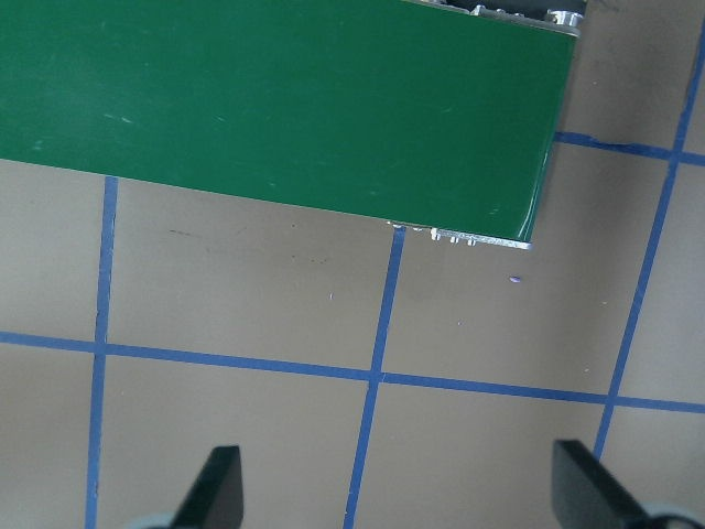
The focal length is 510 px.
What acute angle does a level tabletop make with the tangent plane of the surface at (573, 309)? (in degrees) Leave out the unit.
0

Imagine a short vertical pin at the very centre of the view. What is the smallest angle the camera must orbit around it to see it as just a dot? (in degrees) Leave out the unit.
13

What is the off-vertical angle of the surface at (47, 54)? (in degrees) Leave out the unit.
89

